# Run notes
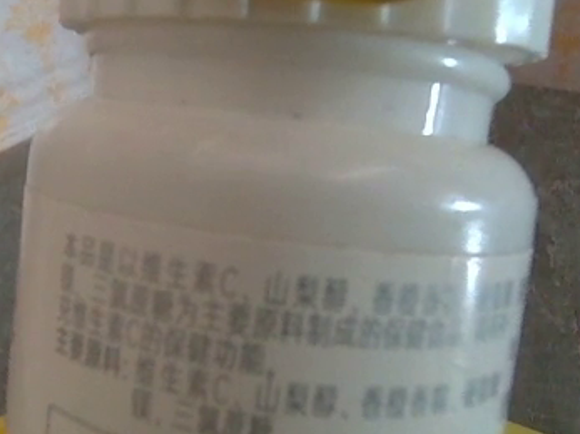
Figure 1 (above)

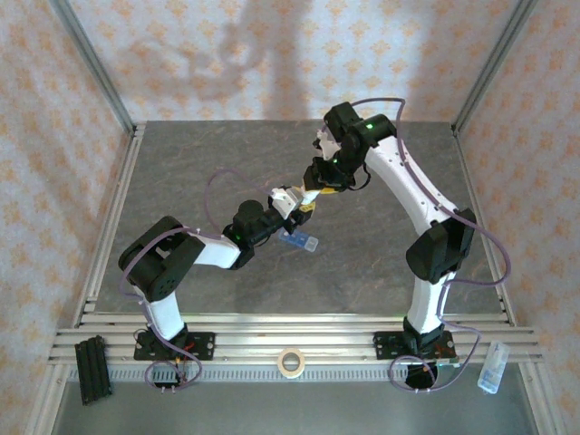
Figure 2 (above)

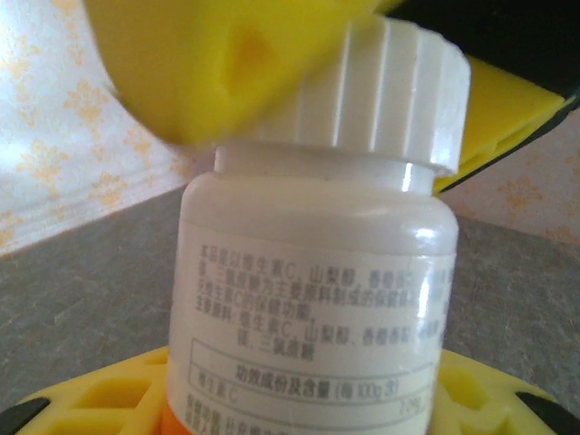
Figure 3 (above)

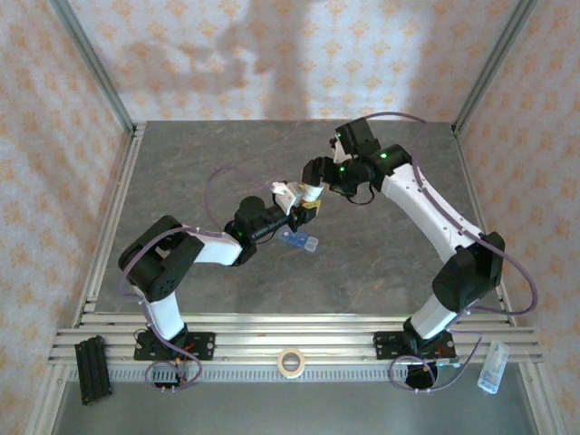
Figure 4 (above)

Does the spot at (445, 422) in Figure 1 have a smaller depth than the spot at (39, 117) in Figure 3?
Yes.
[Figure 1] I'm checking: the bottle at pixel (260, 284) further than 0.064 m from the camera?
No.
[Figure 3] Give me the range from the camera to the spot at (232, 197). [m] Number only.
0.053
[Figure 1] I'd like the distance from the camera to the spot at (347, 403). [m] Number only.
0.050
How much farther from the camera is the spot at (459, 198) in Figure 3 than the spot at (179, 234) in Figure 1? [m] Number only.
0.559
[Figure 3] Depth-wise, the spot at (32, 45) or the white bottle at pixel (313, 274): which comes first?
white bottle at pixel (313, 274)
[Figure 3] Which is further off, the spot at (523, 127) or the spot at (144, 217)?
spot at (144, 217)
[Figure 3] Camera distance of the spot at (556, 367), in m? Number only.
0.304
